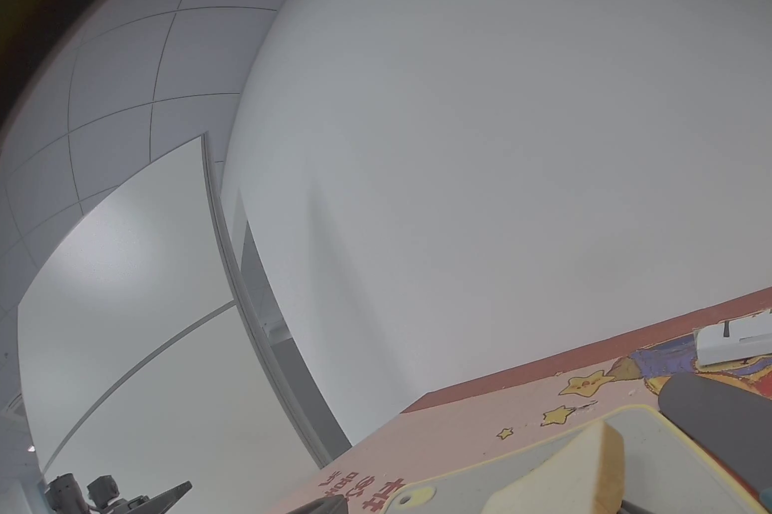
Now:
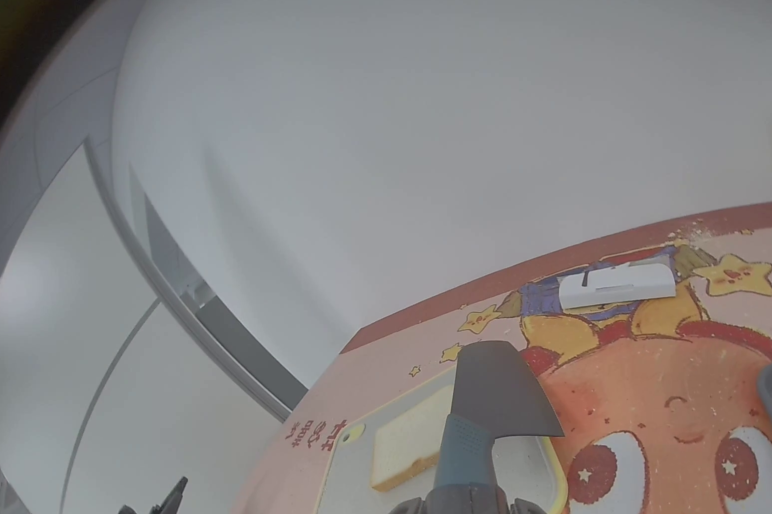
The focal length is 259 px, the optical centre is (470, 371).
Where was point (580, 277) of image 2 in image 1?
[720, 328]
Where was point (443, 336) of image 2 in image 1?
[542, 399]
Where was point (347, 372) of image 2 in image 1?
[409, 430]
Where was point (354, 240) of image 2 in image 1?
[442, 298]
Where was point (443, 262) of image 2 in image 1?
[534, 329]
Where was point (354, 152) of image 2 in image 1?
[459, 210]
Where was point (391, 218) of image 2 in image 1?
[486, 279]
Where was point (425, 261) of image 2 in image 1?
[515, 327]
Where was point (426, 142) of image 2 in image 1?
[533, 205]
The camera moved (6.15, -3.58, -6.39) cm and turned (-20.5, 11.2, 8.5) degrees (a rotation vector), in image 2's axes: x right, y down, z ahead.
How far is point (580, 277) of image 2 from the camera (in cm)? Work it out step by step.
Match in image 1: (720, 328)
Lens distortion: too large to triangulate
Depth ≈ 24.2 cm
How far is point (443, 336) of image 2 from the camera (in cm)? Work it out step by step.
Match in image 1: (542, 399)
Lens distortion: small
Without the rotation = (542, 399) rotated by (20.5, -11.2, -8.5) degrees = (487, 298)
Parallax in x = 487 − 443 = 44 px
Pixels from centre = 487 − 470 = 17 px
Depth = (focal length × move right − pixels from centre × move ahead) / parallax = (259 × 6.15 − 17 × (-6.39)) / 44 = (1592.85 − (-108.63)) / 44 = 1701.48 / 44 = 38.7 cm
